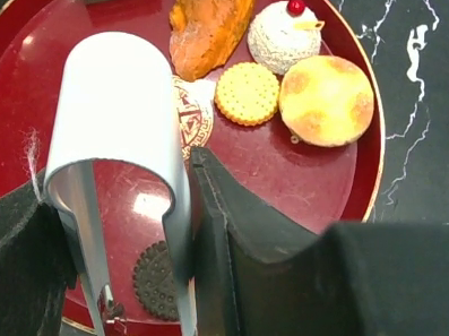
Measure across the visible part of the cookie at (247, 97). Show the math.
True span ≈ 4.8 cm
Endpoints: (247, 62), (247, 125)
Apparent span = 125 − 62 = 63 px
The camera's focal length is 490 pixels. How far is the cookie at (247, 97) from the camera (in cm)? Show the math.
Depth = focal length × true span ÷ apparent span = 490 × 4.8 ÷ 63 = 37.3 cm
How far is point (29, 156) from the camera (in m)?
0.36
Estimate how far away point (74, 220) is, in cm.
11.0
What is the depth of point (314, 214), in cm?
33.7
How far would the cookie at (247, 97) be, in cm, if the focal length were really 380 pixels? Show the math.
Depth = focal length × true span ÷ apparent span = 380 × 4.8 ÷ 63 = 29.0 cm
